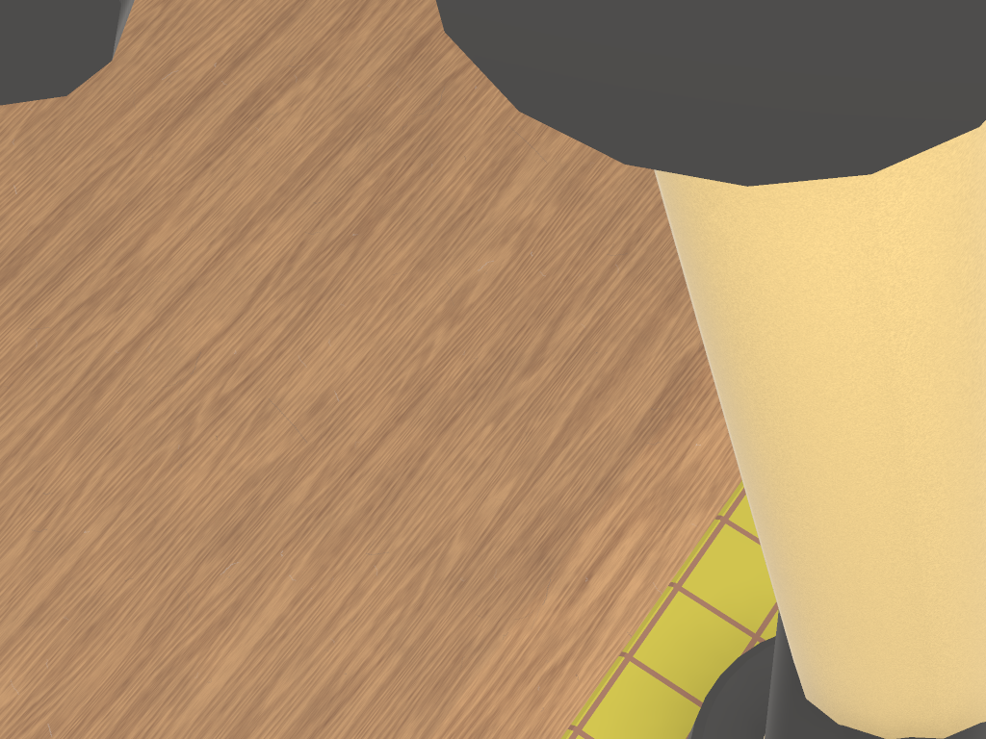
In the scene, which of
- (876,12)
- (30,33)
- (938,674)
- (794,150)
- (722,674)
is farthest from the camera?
(722,674)

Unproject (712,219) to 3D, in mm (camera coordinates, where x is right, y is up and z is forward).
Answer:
(44, 30, 361)

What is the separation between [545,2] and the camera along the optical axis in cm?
28.6

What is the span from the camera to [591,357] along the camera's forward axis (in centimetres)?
165.2

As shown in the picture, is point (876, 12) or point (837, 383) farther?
point (837, 383)

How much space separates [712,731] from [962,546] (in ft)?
0.872

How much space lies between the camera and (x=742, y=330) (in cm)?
39.3

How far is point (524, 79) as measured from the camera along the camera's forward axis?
303mm

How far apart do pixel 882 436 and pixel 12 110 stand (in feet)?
4.858

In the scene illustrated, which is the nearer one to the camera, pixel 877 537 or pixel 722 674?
pixel 877 537

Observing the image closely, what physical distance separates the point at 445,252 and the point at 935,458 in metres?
1.288

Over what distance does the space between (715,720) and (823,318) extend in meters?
0.374

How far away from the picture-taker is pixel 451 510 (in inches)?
61.71

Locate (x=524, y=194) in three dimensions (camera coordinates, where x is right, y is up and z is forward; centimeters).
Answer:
(3.0, 16.8, 173.9)

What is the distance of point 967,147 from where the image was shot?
1.138ft

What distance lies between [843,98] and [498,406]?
4.368ft

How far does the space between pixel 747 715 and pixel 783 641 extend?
105mm

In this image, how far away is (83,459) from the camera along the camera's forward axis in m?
1.576

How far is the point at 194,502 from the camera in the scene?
1.560 meters

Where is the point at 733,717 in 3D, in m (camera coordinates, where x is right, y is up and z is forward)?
(0.095, -0.138, 0.719)

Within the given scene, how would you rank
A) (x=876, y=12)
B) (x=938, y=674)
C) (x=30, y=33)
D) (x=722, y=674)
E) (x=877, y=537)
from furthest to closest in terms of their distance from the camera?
1. (x=722, y=674)
2. (x=938, y=674)
3. (x=877, y=537)
4. (x=30, y=33)
5. (x=876, y=12)

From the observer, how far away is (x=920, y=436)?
41.8 centimetres
